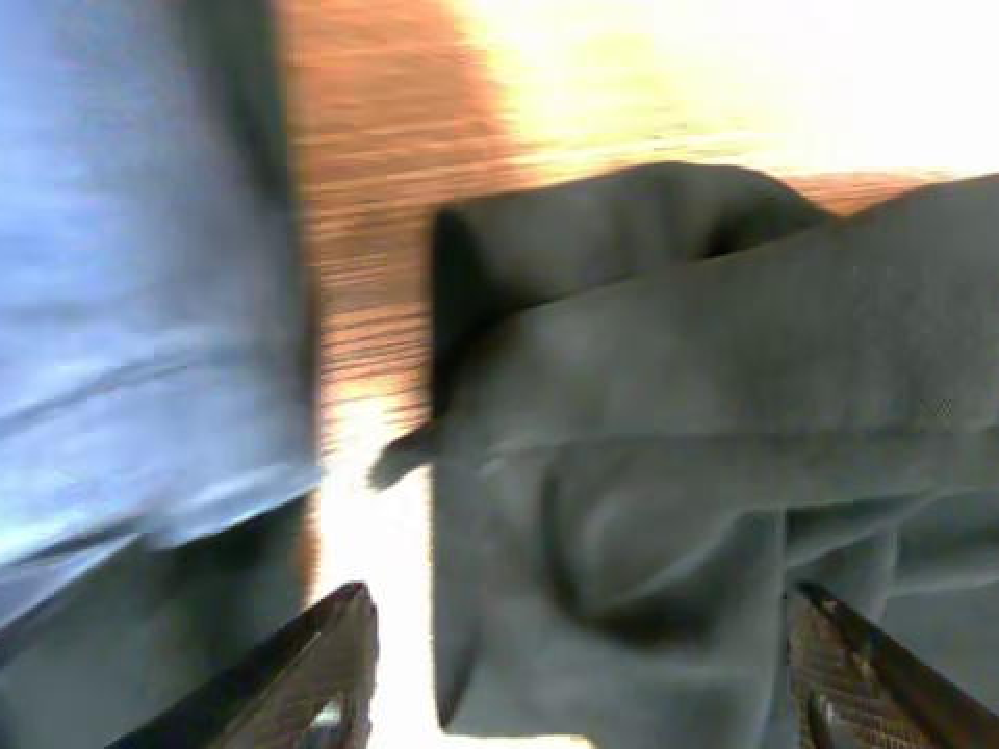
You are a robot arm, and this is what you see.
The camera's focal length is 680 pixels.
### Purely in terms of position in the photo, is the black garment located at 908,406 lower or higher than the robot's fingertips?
higher

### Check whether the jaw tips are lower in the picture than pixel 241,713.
no

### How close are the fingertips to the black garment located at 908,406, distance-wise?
99 mm

